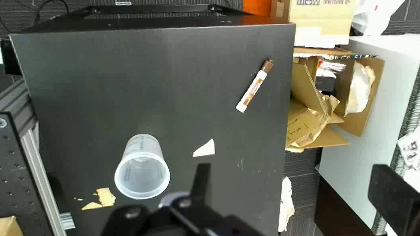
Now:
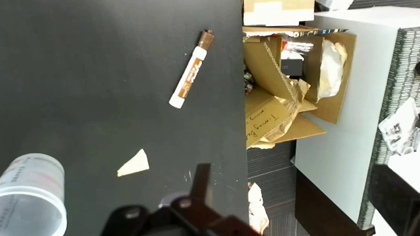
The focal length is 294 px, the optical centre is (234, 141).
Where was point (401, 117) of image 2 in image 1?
[418, 135]
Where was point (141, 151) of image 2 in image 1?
[211, 140]
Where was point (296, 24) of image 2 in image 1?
[332, 47]
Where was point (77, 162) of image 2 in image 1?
[169, 143]
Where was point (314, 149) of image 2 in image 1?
[338, 158]
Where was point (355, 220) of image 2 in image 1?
[370, 226]
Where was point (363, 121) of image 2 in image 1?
[384, 137]
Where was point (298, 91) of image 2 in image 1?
[328, 105]
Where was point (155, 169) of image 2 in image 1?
[218, 154]
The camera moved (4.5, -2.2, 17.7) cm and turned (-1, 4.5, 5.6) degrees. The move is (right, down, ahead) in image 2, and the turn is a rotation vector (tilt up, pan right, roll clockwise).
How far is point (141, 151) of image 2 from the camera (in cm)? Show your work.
In image 1: (211, 140)
Lens distortion: small
Corrected for the turn = (211, 140) rotated by (1, -4.5, -5.6) degrees = (187, 138)
Parallax in x = 187 − 141 = 46 px
Pixels from centre = 187 − 234 = -47 px
Depth = (focal length × move right − pixels from centre × move ahead) ÷ parallax = (294 × 4.5 − (-47) × 17.7) ÷ 46 = (1323 − (-831.9)) ÷ 46 = 2154.9 ÷ 46 = 46.8 cm
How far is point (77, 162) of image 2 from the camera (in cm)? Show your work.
In image 1: (169, 143)
Lens distortion: small
Corrected for the turn = (169, 143) rotated by (1, -4.5, -5.6) degrees = (145, 145)
Parallax in x = 145 − 77 = 68 px
Pixels from centre = 145 − 234 = -89 px
Depth = (focal length × move right − pixels from centre × move ahead) ÷ parallax = (294 × 4.5 − (-89) × 17.7) ÷ 68 = (1323 − (-1575.3)) ÷ 68 = 2898.3 ÷ 68 = 42.6 cm
